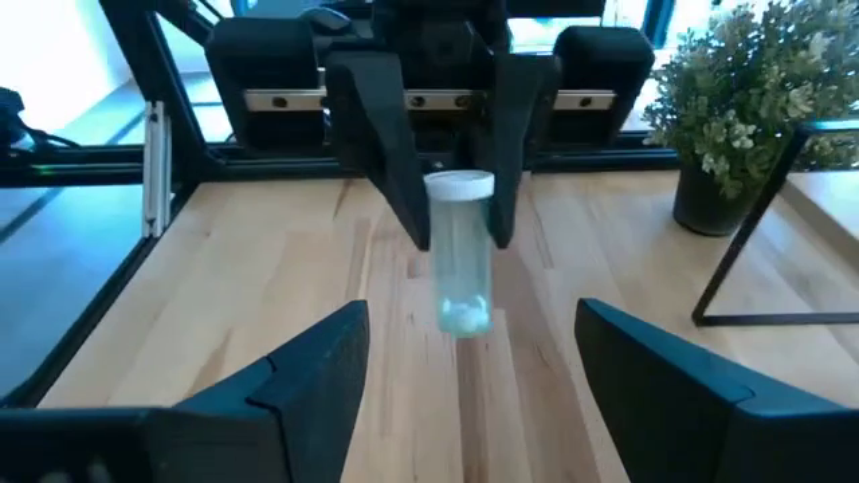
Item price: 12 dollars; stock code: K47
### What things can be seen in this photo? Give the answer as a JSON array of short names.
["clear bottle with white lid", "black robot gripper", "potted plant", "wooden table", "black metal frame"]

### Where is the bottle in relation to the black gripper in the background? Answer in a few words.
Held between its fingers

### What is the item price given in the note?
The item price is 12 dollars.

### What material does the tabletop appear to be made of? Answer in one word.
Wood

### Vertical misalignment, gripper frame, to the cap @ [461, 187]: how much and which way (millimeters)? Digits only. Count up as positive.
19

